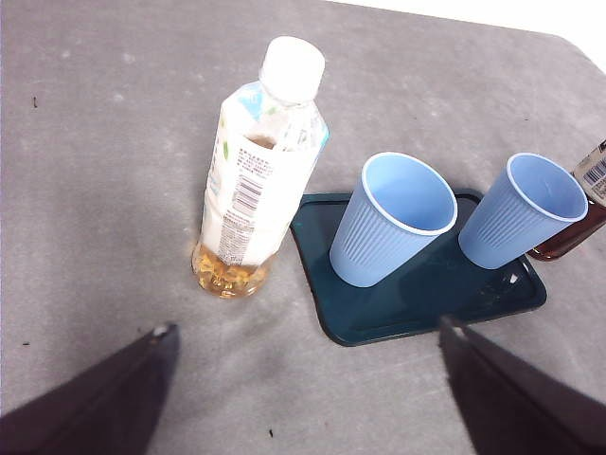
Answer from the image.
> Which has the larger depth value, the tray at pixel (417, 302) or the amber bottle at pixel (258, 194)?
The tray.
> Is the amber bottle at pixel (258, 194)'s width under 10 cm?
Yes.
